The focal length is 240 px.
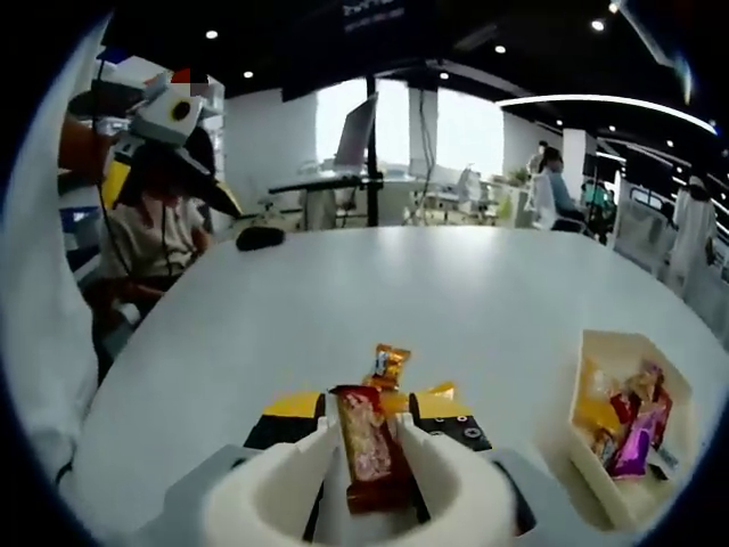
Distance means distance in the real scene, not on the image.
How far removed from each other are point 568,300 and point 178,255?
1104 mm

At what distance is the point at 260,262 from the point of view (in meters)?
0.359

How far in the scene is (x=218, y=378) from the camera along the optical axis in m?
0.156

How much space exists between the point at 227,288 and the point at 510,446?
344mm

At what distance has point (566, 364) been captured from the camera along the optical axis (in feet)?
0.526

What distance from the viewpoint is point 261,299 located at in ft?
0.867

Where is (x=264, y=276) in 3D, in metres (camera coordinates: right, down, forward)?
(-0.146, -0.008, 0.317)

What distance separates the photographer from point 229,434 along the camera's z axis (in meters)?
0.116

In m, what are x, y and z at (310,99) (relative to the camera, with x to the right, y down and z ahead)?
(-1.015, -3.174, 3.230)

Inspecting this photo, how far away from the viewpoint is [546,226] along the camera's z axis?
1.660 meters

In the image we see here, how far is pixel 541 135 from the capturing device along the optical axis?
12.648ft

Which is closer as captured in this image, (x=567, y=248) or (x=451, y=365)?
(x=451, y=365)

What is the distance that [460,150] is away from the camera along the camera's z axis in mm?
4157

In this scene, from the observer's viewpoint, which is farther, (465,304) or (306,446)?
(465,304)

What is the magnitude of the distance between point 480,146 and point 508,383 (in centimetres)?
542.6

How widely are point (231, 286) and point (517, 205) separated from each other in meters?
3.717

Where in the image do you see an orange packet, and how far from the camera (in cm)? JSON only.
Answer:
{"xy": [388, 365], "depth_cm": 17.0}
